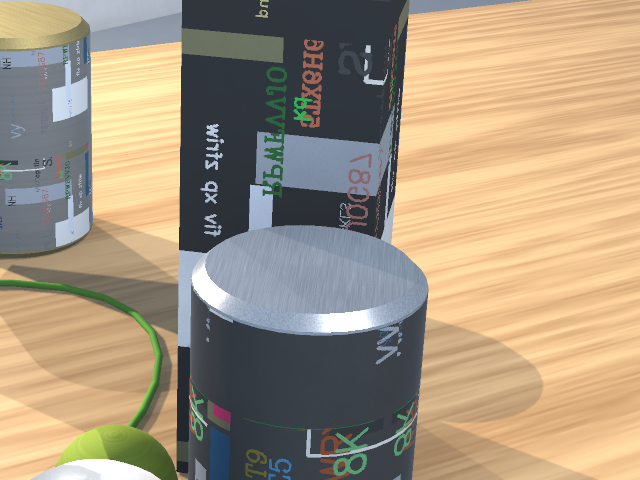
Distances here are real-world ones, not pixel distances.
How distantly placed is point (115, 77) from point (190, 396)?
549 mm

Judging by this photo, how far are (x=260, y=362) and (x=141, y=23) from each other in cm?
382.9

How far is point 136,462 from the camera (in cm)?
48.7

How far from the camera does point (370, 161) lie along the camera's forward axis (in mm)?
491

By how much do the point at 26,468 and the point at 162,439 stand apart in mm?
54

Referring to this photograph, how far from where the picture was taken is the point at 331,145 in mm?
491

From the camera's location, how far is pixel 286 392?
1.439ft

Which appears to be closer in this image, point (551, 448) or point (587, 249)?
point (551, 448)

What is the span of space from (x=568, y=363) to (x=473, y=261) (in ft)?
0.358

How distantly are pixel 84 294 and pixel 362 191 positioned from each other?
227mm

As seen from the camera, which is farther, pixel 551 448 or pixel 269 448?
pixel 551 448

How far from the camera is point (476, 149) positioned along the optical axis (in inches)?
35.23

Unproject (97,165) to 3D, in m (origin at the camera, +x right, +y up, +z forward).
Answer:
(-0.126, 0.042, 0.839)

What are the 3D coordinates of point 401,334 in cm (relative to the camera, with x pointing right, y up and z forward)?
(2.4, -2.8, 44.5)

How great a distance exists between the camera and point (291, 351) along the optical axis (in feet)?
1.421

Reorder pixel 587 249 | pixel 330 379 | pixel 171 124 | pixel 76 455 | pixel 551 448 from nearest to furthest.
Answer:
pixel 330 379 < pixel 76 455 < pixel 551 448 < pixel 587 249 < pixel 171 124

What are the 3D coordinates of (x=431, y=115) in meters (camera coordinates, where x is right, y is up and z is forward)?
(0.071, 0.080, 0.950)

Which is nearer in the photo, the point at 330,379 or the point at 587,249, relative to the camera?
the point at 330,379

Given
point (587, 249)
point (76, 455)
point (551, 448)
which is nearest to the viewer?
point (76, 455)

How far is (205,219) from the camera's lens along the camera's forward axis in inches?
20.05

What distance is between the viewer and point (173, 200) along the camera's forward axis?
31.37 inches

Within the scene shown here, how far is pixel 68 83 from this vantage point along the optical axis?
69.5 centimetres

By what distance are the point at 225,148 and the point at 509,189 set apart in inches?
14.40
